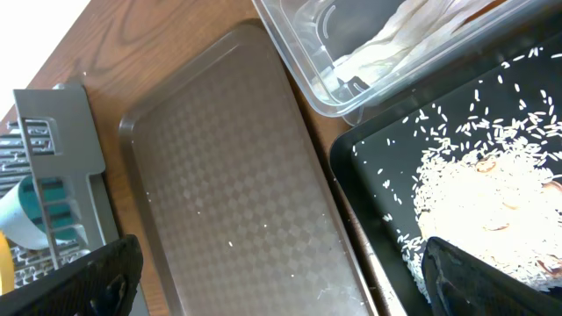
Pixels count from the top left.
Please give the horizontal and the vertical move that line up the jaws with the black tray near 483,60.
Right by 157 mm; up by 49 mm
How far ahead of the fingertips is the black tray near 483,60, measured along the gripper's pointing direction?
158 mm
